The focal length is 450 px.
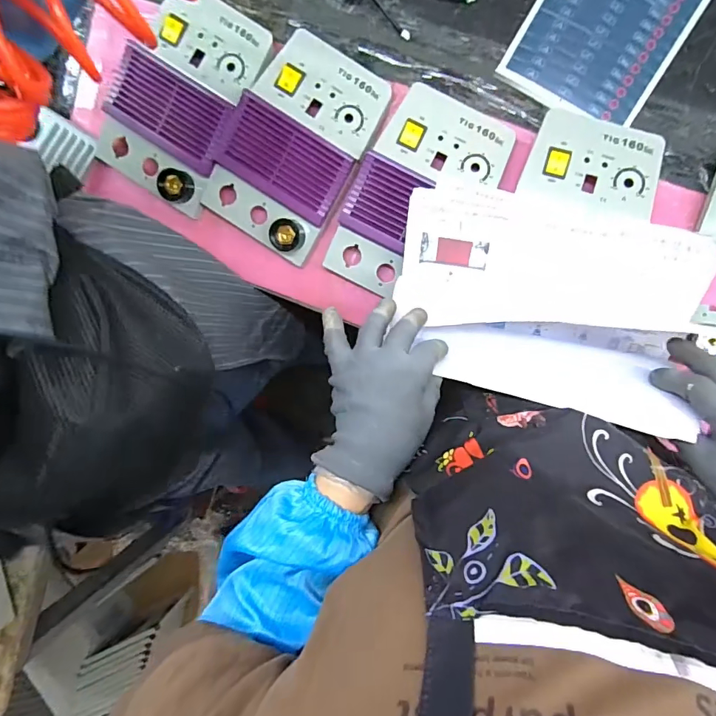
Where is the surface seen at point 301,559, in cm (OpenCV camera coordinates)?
(-3.5, 13.9, 32.2)

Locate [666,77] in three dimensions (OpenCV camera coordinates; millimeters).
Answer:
(350, -319, 455)

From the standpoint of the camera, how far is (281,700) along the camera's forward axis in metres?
0.195

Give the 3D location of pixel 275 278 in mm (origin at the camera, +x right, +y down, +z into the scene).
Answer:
(-103, -108, 606)

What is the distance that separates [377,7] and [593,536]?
1.962 feet

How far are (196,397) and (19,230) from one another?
0.650 feet

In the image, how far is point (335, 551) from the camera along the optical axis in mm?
323

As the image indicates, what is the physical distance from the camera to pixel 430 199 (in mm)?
450

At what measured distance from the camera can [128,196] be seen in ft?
2.032

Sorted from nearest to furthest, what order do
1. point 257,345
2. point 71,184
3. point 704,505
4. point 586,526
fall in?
point 586,526 < point 704,505 < point 71,184 < point 257,345

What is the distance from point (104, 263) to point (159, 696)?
338 mm

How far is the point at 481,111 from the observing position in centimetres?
50.5

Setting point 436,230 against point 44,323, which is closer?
point 44,323

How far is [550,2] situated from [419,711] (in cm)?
64.8

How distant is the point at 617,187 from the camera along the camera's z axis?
1.483 feet

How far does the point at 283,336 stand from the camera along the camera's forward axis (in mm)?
691

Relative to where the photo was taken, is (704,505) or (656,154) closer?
(704,505)

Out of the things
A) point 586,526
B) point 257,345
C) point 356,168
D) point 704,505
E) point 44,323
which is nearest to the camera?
point 586,526

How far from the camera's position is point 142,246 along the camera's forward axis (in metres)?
0.480

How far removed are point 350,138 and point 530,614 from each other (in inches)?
19.73

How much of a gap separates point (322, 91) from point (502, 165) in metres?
0.228

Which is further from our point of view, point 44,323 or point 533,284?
point 533,284

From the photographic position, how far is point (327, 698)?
18.8 centimetres
